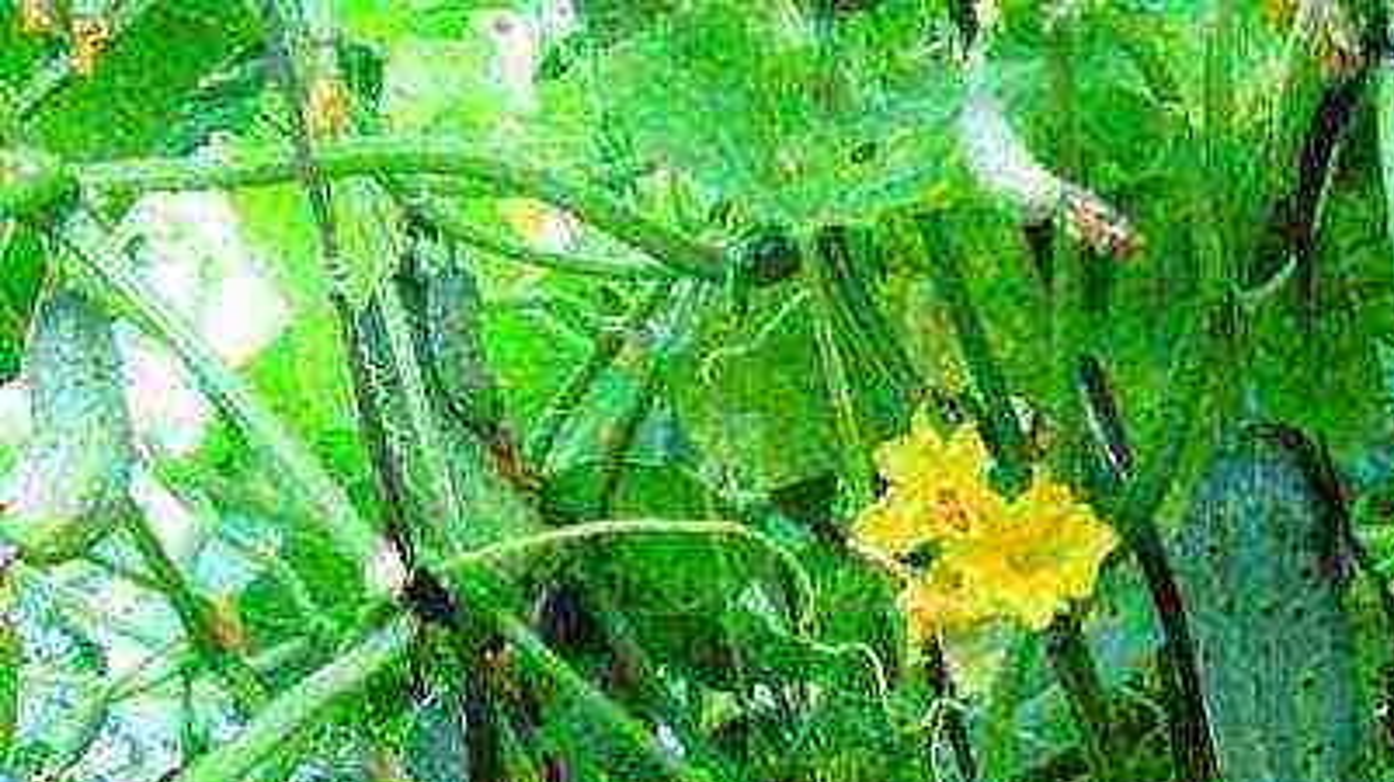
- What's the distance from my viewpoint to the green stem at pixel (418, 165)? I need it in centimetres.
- It's about 84.0cm away.
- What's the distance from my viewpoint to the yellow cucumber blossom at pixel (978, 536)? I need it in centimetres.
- It's about 85.2cm away.
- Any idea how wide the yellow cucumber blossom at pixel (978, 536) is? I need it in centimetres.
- About 4.5cm, judging by the image.
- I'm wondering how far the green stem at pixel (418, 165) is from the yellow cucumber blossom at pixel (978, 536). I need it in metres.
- About 0.129m.
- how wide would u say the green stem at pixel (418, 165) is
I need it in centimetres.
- That'd be about 0.7cm.
